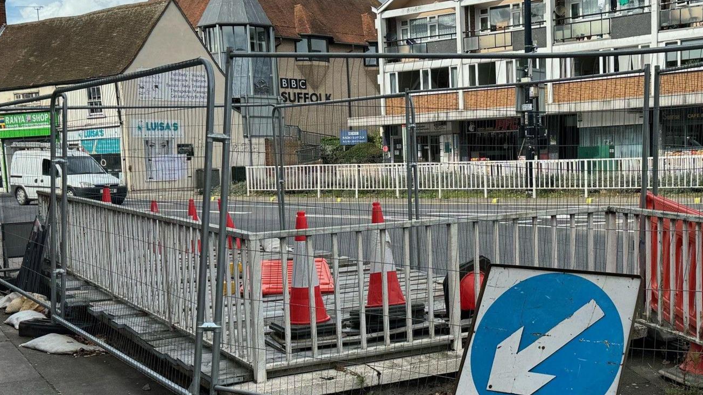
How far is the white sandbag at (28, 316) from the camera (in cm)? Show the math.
Edges: (6, 322), (46, 316)
Physical span ≈ 35.9 cm
Span in the image = √((46 - 6)² + (322 - 316)²) = 40 px
Focal length ≈ 930 px
Depth = focal length × physical span / span in the image = 930 × 35.9 / 40 = 834.7 cm
